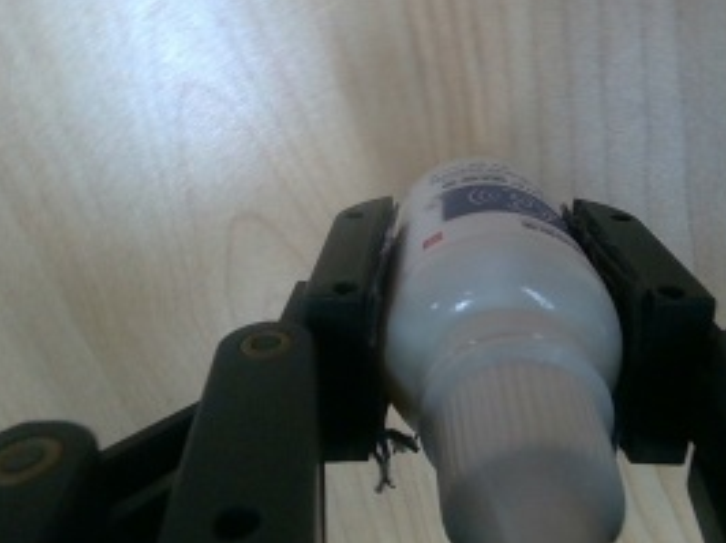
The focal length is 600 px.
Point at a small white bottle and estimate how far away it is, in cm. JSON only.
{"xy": [500, 339], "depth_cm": 6.7}
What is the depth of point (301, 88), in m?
0.120
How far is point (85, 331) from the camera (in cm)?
13.9
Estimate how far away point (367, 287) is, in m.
0.078
